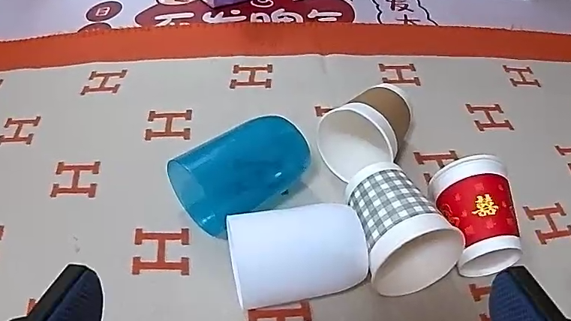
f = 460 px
Question: Is the white plastic cup at (294, 252) too big across to fit between gripper fingers set to 40 mm? Reply YES or NO.
Answer: YES

Question: Going from the translucent blue cup at (240, 170) to the white plastic cup at (294, 252), what are the camera-frame left/right, up/down and forward/back distances? Measure in mm.
Answer: 40 mm right; 50 mm down; 48 mm back

Question: in this photo, which way does the translucent blue cup at (240, 170) have to slide to end up at the red paper cup at (470, 191): right or left?
Answer: right

Question: Answer down or up: on screen, which way is the white plastic cup at (294, 252) from the red paper cup at (470, 191)?
Answer: down

